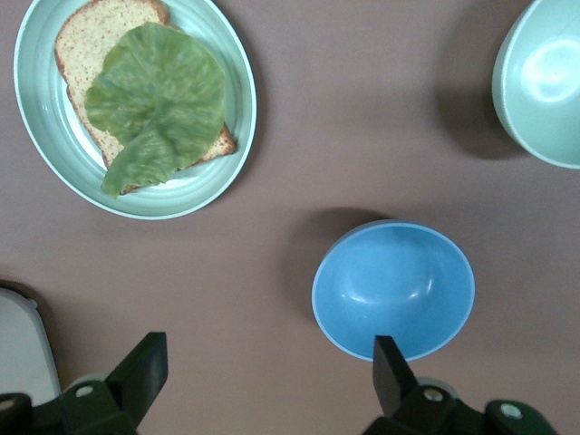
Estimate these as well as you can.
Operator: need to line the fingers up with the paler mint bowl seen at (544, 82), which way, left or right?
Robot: Right, I think.
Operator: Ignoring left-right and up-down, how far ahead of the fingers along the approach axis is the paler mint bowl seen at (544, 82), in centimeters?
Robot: Roughly 12.5 cm ahead of the tips.
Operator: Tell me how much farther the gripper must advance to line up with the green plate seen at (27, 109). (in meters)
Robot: Close to 0.139 m.
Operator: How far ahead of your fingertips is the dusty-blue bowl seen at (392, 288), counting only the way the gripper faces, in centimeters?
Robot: The dusty-blue bowl seen at (392, 288) is 17.6 cm ahead.
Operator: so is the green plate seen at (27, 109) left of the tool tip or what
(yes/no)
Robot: Yes
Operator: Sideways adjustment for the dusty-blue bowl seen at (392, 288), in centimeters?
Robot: 10.7 cm right, more or less.
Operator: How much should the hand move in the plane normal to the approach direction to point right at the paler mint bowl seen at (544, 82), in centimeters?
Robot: The sideways and vertical offset from the gripper's axis to the paler mint bowl seen at (544, 82) is 20.8 cm right and 16.2 cm up.
